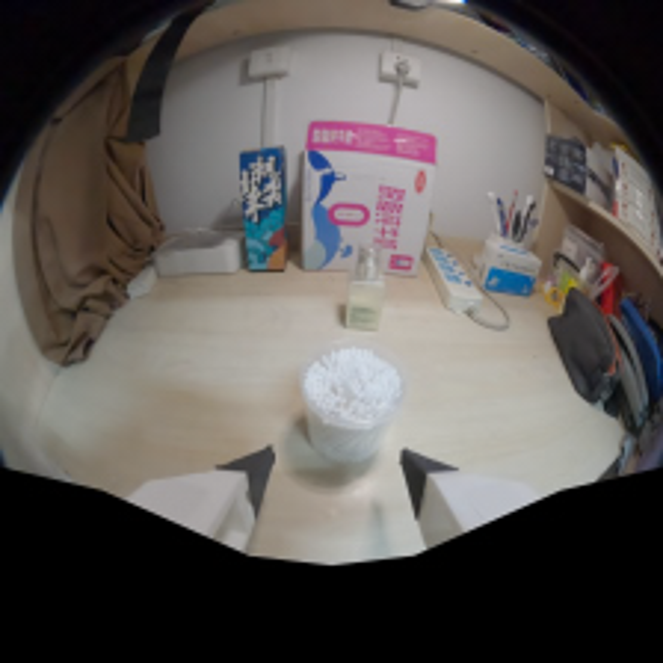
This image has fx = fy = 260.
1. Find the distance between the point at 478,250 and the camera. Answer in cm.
57.2
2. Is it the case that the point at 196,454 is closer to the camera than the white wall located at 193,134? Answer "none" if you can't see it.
yes
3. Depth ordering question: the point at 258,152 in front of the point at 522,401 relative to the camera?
no
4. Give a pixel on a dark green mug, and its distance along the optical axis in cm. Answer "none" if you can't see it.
none
